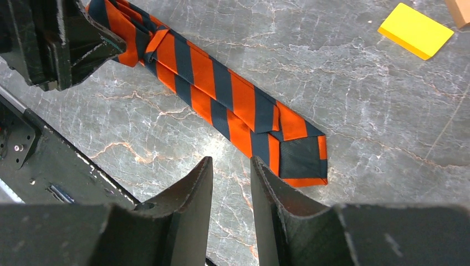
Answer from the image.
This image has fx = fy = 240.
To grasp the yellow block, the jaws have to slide right.
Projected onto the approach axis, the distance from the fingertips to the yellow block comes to 12.0cm.
